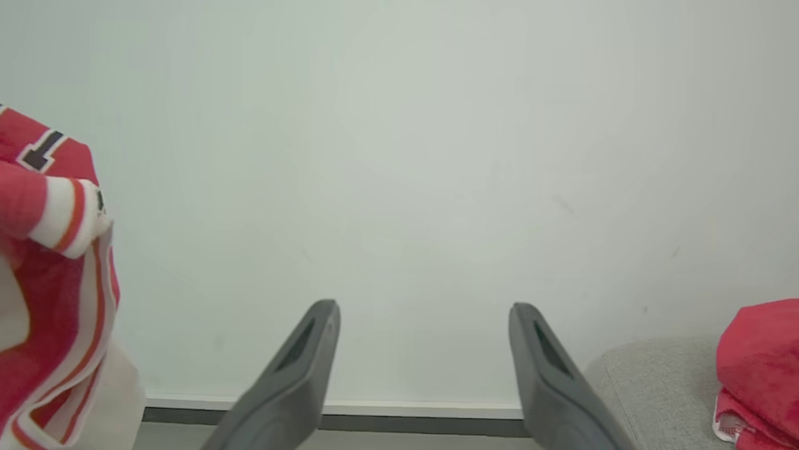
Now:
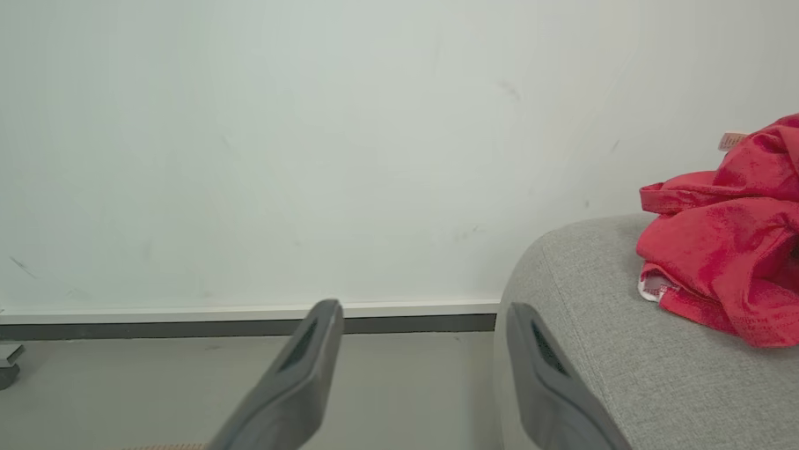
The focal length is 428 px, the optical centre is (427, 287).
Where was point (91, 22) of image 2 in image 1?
[200, 148]
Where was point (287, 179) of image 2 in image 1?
[354, 283]
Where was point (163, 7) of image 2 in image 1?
[262, 138]
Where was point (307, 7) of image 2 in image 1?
[386, 140]
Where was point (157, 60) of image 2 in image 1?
[252, 180]
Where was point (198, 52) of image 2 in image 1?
[288, 174]
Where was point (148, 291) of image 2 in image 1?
[214, 379]
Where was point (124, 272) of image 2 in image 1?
[195, 360]
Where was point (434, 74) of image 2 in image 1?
[495, 196]
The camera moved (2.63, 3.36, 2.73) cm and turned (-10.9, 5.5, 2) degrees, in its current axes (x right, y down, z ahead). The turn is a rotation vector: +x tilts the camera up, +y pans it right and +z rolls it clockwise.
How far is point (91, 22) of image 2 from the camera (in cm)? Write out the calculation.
In image 1: (200, 148)
Lens distortion: too large to triangulate
Depth ≈ 56.6 cm
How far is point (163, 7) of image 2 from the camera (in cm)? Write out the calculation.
In image 1: (262, 138)
Lens distortion: too large to triangulate
Depth ≈ 55.6 cm
